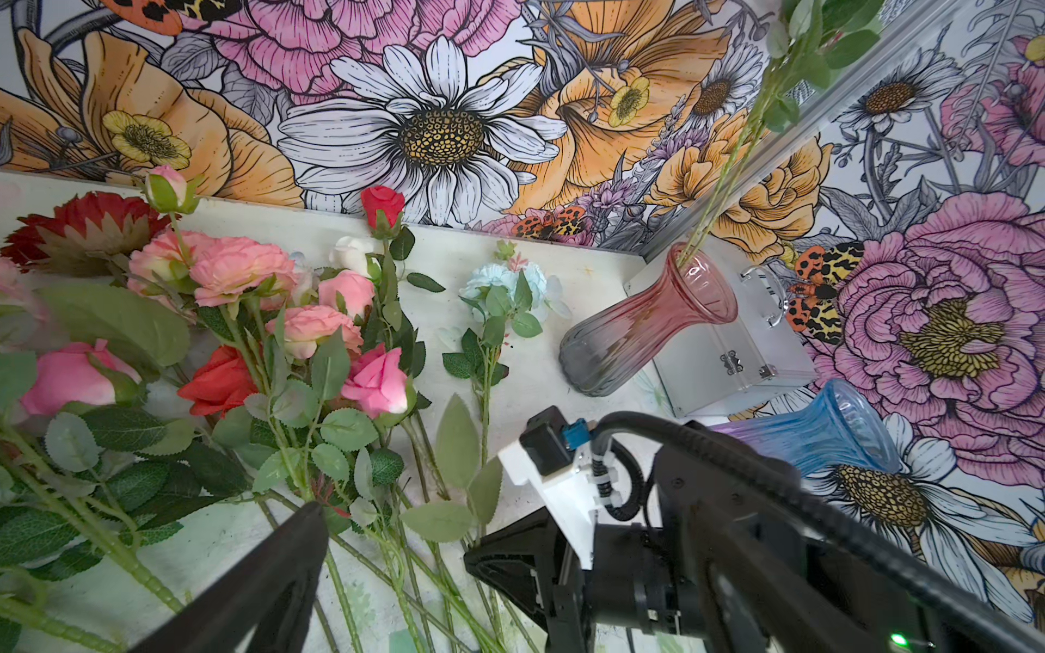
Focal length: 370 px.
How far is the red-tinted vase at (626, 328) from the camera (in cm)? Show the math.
Actual span ~ 22.6 cm
Opposite edges: (562, 367), (719, 273)
Apparent span = sqrt((719 - 562)**2 + (367 - 273)**2) = 183 px
Depth = focal length * actual span / apparent span = 370 * 22.6 / 183 = 45.7 cm
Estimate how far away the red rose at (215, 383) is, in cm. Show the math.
Actual span ~ 4.1 cm
Opposite edges: (201, 367), (236, 407)
Apparent span = sqrt((236 - 201)**2 + (407 - 367)**2) = 53 px
Depth = focal length * actual span / apparent span = 370 * 4.1 / 53 = 28.6 cm
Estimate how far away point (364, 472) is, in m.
0.300
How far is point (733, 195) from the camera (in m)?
0.725
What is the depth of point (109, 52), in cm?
29.5
